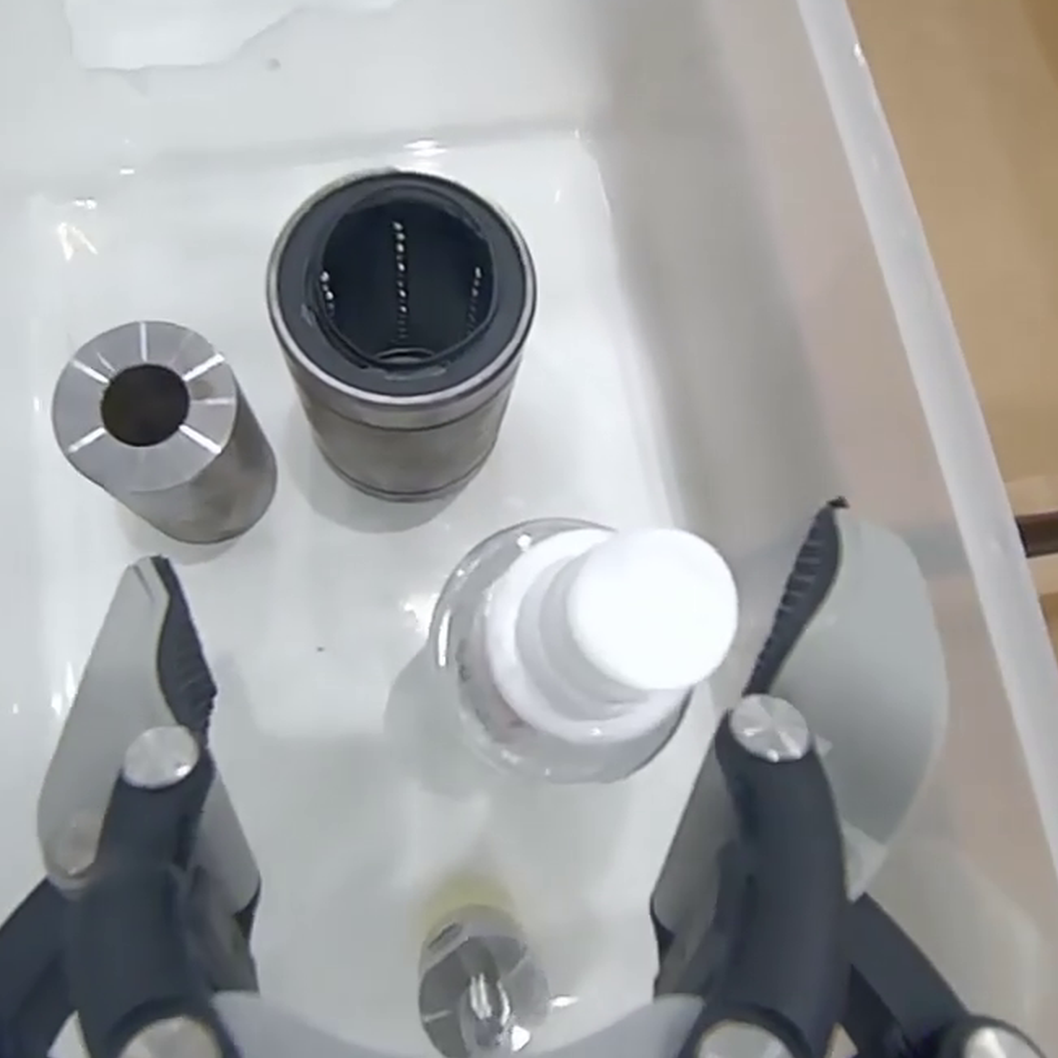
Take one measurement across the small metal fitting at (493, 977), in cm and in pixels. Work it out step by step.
Real span ≈ 2.3 cm
Edge pixels: (419, 992), (540, 968)
Span in pixels = √((540 − 419)² + (992 − 968)²) = 123 px
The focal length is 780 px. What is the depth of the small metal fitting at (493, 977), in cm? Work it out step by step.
Distance from the camera = focal length × real span / span in pixels = 780 × 2.3 / 123 = 14.6 cm
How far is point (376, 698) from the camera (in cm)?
20.2
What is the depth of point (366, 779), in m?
0.198
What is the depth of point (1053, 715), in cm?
11.3
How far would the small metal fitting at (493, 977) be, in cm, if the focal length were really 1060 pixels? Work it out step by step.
Distance from the camera = focal length × real span / span in pixels = 1060 × 2.3 / 123 = 19.8 cm
